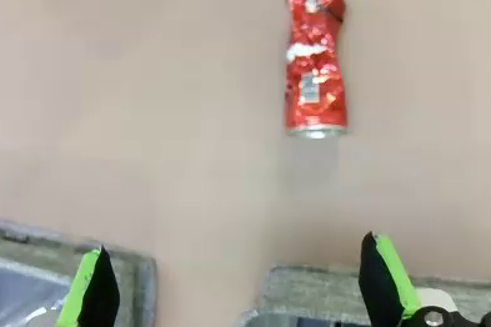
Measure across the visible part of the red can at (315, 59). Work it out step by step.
Physical size ≈ 4.3 cm
Opposite edges: (286, 59), (339, 59)
Apparent size = 339 - 286 = 53 px
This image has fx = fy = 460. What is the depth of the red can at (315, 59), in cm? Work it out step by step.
Distance from the camera = focal length · physical size / apparent size = 460 · 4.3 / 53 = 37.3 cm
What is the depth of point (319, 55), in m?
0.351
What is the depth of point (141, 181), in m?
0.425
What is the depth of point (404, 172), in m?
0.369
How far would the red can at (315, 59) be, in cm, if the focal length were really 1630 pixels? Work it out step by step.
Distance from the camera = focal length · physical size / apparent size = 1630 · 4.3 / 53 = 132.2 cm
